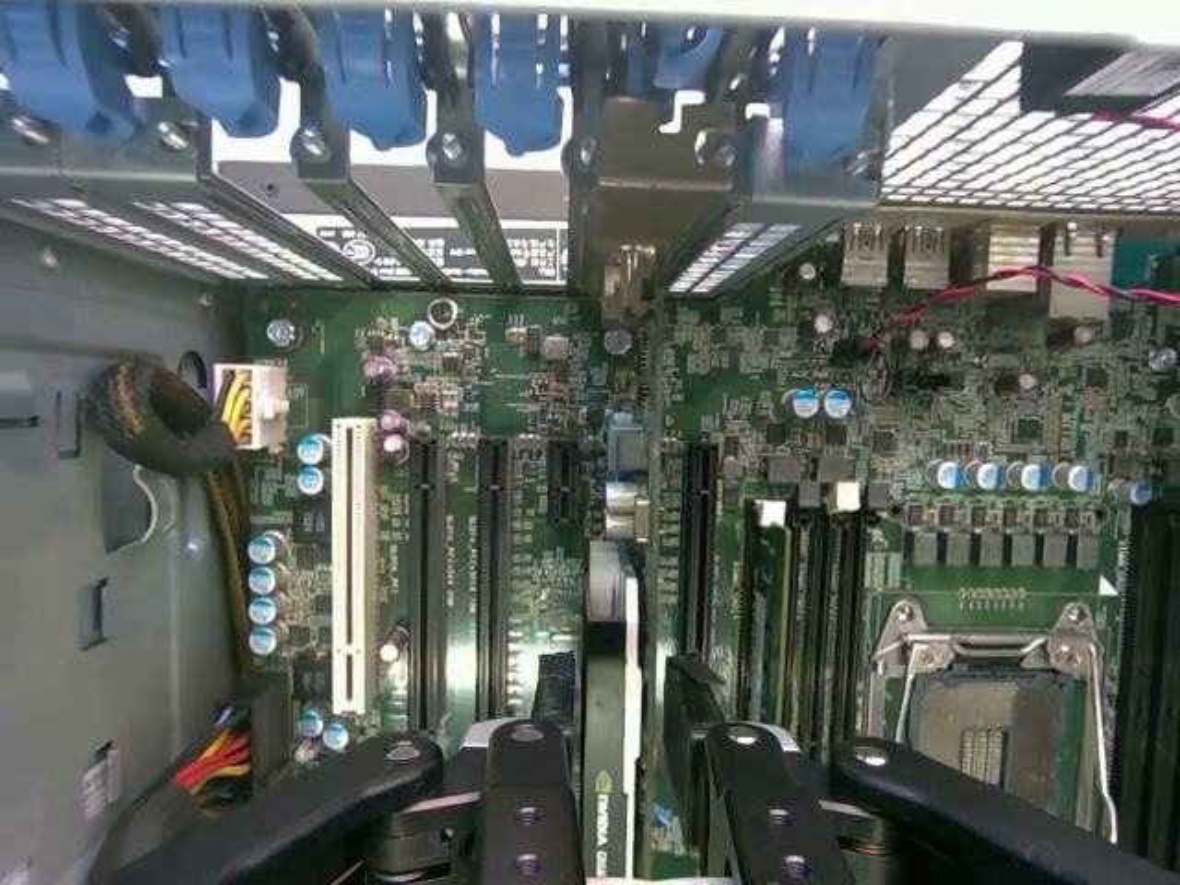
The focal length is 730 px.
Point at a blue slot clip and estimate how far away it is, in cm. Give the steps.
Pixel: (371, 76)
Opposite edges: (329, 85), (418, 69)
Span in the image = √((418 − 329)² + (85 − 69)²) = 90 px
Physical span ≈ 1.2 cm
Distance from the camera = focal length × physical span ÷ span in the image = 730 × 1.2 ÷ 90 = 9.7 cm
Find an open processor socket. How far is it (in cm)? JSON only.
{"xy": [978, 701], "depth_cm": 22.8}
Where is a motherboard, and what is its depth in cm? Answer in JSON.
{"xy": [812, 463], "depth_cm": 22.2}
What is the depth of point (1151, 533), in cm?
22.4
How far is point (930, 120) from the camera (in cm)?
12.8
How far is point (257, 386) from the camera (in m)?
0.19
